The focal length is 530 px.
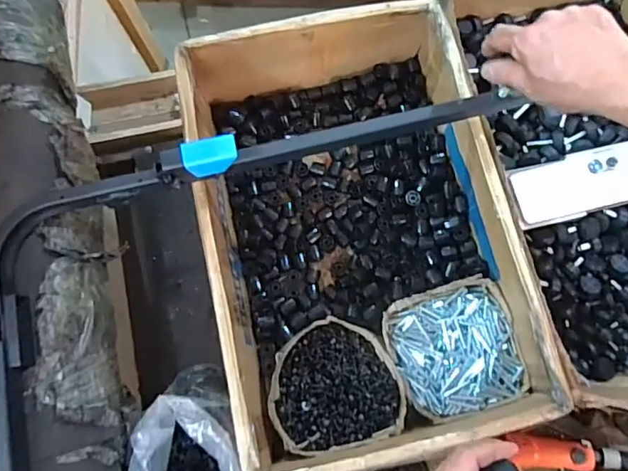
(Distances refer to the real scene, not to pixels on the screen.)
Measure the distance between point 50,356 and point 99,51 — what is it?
2.588 feet

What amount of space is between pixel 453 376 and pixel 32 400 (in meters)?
0.457

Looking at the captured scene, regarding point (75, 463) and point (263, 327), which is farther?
point (263, 327)

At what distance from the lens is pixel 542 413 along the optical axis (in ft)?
1.765

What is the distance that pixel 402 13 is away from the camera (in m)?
0.661

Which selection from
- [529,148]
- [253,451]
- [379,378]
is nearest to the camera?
[253,451]

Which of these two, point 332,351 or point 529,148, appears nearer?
point 332,351

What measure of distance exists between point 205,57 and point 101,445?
0.462m

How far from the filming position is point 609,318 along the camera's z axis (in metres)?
0.704

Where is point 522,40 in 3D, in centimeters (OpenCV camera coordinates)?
(19.0, -17.8, 46.1)

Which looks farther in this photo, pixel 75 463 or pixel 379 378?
pixel 379 378

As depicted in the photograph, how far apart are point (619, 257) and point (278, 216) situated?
47.7 centimetres

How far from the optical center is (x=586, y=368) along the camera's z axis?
2.255 feet

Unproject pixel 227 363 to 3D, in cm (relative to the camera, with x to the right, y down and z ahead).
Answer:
(-8.8, 13.2, 56.7)

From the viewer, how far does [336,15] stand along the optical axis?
67.0 centimetres

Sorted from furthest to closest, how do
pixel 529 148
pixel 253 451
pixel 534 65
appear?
pixel 529 148
pixel 253 451
pixel 534 65

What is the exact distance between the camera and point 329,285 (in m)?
0.745

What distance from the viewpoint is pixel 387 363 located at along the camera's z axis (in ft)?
2.141

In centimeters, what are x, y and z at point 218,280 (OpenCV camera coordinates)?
(-10.1, 4.8, 58.4)

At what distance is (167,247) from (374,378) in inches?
15.08

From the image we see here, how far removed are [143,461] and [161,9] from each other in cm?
156.4

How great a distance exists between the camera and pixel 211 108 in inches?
30.32

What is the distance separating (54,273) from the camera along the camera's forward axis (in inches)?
22.71
